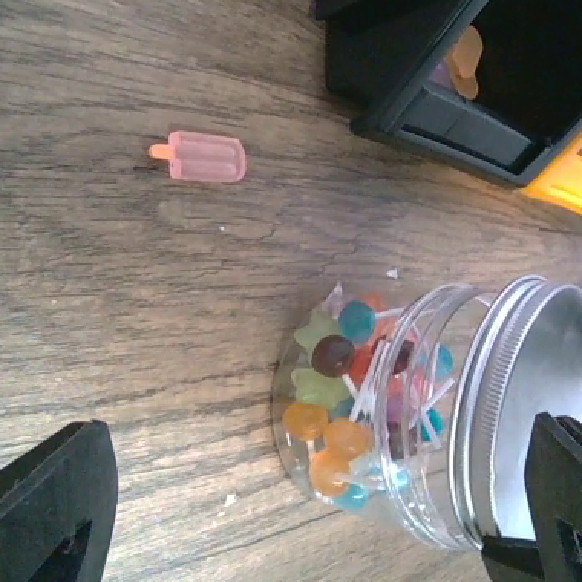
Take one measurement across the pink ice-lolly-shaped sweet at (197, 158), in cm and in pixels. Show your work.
Real span ~ 1.5 cm
Endpoints: (196, 179), (199, 133)
Apparent span = sqrt((199 - 196)**2 + (179 - 133)**2) = 46 px
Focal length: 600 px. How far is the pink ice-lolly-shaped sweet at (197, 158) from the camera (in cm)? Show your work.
Distance = focal length * real span / apparent span = 600 * 1.5 / 46 = 19.6 cm
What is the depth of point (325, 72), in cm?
24.2
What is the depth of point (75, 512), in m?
0.080
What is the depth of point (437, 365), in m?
0.166
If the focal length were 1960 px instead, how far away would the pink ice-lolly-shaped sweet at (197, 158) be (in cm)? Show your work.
Distance = focal length * real span / apparent span = 1960 * 1.5 / 46 = 63.9 cm
